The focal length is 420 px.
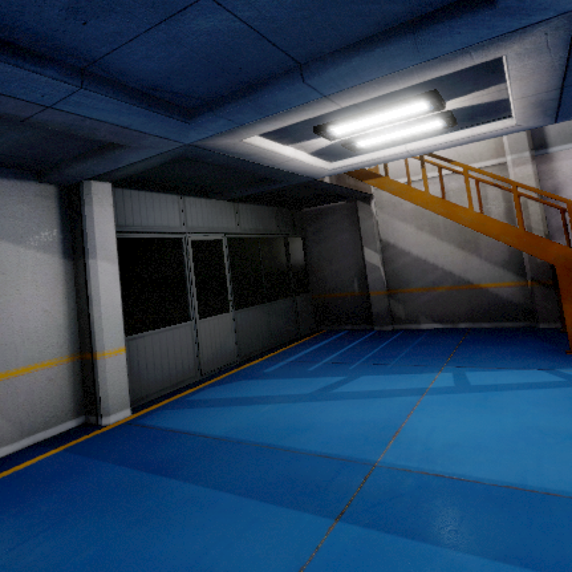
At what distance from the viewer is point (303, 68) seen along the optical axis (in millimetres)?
3813

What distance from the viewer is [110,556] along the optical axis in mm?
3479

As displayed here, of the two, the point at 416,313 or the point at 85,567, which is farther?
the point at 416,313

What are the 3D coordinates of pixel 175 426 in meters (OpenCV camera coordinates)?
(-1.61, 1.96, 6.22)

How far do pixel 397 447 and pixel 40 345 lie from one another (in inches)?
196

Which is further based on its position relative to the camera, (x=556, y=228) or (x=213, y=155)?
(x=556, y=228)

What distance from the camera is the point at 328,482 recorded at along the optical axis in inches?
174

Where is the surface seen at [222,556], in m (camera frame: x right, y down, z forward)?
(-0.50, 1.99, 3.42)

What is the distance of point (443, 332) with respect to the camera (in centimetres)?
1139

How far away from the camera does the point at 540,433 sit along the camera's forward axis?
204 inches

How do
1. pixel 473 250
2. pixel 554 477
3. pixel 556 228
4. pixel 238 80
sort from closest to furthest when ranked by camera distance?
1. pixel 238 80
2. pixel 554 477
3. pixel 556 228
4. pixel 473 250

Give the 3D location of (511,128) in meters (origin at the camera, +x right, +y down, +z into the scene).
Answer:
(3.43, -2.47, 6.71)

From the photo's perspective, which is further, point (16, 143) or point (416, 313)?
point (416, 313)

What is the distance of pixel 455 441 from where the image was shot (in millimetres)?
5125

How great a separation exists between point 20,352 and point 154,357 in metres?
2.38

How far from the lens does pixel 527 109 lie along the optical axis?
19.1ft

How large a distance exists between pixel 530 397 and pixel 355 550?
3.98m

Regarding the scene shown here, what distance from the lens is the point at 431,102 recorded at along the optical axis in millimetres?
5258

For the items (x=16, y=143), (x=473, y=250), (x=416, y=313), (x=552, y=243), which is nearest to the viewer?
(x=16, y=143)

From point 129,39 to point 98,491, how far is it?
172 inches

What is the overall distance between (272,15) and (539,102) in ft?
13.9

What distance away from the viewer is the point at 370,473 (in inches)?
179

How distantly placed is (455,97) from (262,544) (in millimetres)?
5300
